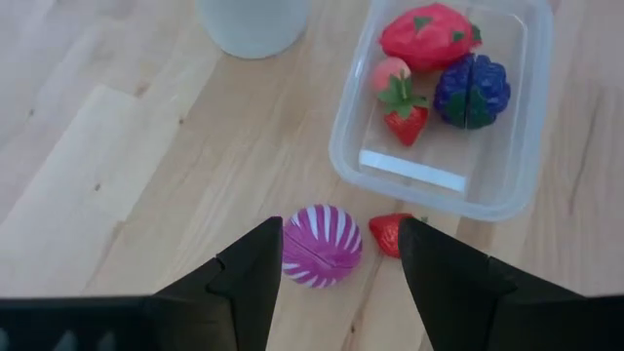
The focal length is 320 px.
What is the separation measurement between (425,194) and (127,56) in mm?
291

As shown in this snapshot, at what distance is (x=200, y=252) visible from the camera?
0.777 ft

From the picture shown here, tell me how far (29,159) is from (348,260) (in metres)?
0.281

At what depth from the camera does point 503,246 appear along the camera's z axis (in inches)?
8.86

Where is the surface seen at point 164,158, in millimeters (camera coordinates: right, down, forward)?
(-124, -17, 259)

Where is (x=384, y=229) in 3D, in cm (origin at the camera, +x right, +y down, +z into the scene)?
(4.7, 3.4, 21.1)

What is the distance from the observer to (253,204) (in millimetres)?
244

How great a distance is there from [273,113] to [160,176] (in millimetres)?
105

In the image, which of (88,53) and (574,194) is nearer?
(574,194)

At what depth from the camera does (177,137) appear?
0.264 meters

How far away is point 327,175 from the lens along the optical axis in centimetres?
24.7

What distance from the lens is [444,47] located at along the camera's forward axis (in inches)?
8.97

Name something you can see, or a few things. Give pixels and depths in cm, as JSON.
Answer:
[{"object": "tupperware", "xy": [506, 185], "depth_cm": 23.6}, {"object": "strawberry", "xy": [405, 116], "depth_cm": 22.1}, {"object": "pink-purple striped ball", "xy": [320, 247], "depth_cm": 19.1}]

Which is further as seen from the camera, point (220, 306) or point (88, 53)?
point (88, 53)

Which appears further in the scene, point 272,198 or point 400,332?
point 272,198

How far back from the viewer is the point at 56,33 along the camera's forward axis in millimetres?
301

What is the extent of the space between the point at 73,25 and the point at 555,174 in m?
0.445

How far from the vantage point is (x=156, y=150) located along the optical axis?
0.857 ft
